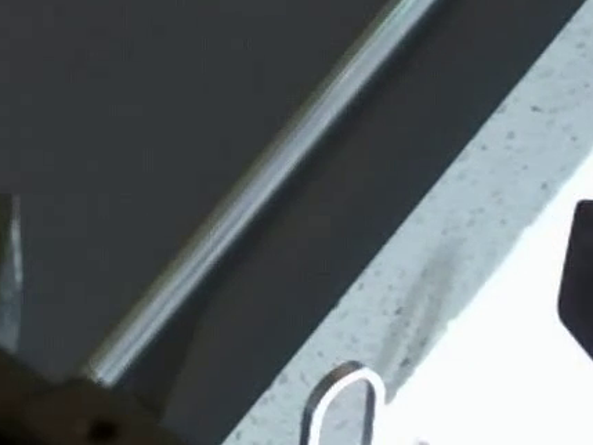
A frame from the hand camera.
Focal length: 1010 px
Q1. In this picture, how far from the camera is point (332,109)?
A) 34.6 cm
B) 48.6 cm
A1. A) 34.6 cm

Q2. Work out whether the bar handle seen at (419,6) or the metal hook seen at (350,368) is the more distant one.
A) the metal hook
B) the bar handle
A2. B) the bar handle

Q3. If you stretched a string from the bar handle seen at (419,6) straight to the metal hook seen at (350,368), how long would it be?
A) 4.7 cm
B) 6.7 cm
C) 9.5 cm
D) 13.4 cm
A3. D) 13.4 cm

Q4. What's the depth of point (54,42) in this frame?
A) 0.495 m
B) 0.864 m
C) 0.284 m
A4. A) 0.495 m

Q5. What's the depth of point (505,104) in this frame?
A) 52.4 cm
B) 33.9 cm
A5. B) 33.9 cm

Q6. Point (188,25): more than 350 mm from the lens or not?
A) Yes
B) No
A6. A) Yes

